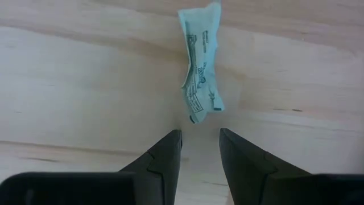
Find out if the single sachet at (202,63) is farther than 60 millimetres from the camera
yes
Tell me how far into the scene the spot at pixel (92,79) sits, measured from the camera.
9.7 centimetres
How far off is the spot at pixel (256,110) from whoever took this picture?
11.0 centimetres
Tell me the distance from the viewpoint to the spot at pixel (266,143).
11.6 centimetres
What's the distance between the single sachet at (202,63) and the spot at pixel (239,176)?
5.6 centimetres
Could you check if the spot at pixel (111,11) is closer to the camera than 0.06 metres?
no
